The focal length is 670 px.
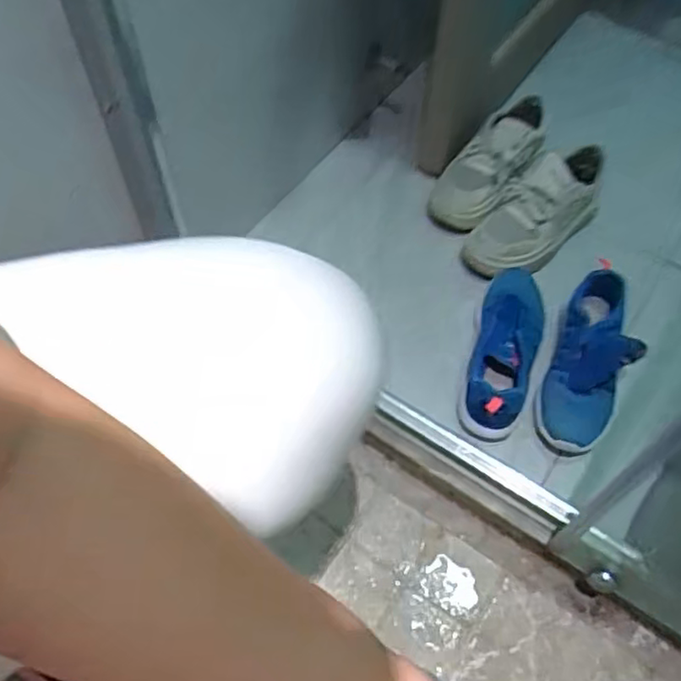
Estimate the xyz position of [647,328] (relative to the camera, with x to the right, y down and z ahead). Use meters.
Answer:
(0.479, -0.019, 1.037)

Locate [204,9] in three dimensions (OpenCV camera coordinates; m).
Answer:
(-0.162, -0.393, 0.791)

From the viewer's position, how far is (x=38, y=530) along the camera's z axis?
0.237 metres

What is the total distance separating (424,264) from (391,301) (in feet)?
0.272

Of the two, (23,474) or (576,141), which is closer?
(23,474)

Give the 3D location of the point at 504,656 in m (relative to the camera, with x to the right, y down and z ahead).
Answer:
(0.192, 0.368, 0.775)

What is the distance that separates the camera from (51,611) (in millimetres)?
246

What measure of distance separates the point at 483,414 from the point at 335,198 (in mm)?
437

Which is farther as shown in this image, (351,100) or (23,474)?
(351,100)

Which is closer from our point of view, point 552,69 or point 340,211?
point 340,211

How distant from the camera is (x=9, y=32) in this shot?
27.97 inches

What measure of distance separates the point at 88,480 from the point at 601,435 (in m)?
0.802

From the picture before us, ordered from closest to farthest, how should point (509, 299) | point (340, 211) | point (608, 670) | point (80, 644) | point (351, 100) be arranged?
point (80, 644) → point (608, 670) → point (509, 299) → point (340, 211) → point (351, 100)

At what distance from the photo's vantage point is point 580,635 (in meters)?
0.785

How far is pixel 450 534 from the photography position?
0.850m

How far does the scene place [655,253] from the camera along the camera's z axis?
109.3cm

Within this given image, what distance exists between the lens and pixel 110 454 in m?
0.253

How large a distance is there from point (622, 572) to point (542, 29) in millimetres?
992

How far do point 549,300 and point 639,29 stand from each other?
70.4cm

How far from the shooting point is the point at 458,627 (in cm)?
79.1

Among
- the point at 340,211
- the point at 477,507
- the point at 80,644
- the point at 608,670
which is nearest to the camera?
the point at 80,644

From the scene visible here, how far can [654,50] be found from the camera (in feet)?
4.428

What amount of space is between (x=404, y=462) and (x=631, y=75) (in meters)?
0.935
